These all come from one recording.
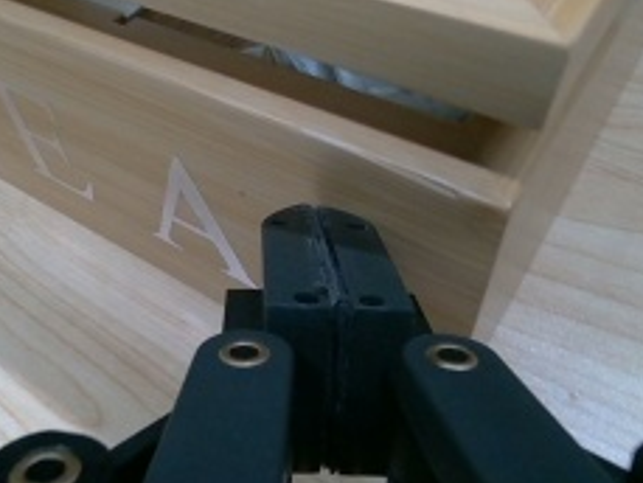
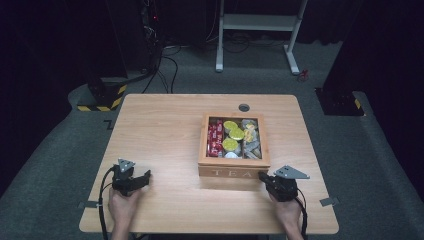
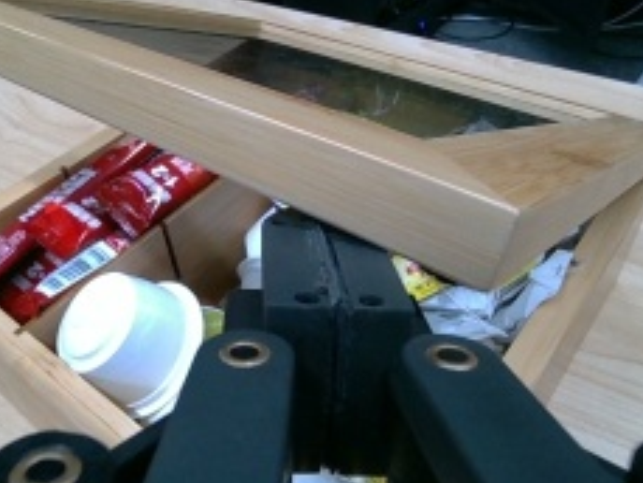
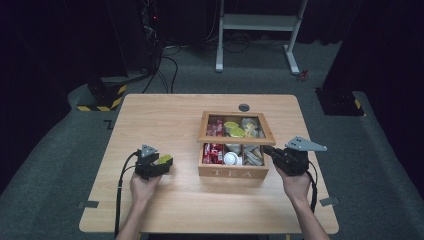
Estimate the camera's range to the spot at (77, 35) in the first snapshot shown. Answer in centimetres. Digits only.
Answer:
11.4
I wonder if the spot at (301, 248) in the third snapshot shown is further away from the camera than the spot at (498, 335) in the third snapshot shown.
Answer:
nope
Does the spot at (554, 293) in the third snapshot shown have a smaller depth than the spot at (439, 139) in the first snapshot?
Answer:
nope
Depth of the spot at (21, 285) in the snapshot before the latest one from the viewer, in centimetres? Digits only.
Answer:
25.8
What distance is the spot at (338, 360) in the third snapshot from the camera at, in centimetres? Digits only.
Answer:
8.1
